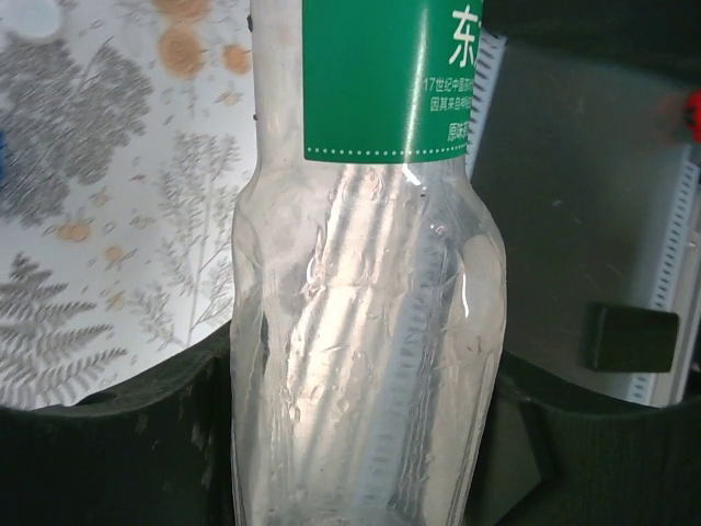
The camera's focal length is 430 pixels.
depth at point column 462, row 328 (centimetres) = 8
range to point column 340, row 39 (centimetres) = 6
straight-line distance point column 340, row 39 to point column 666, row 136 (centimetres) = 63
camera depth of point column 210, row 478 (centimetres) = 9
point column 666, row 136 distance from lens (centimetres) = 53
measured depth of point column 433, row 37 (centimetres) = 6
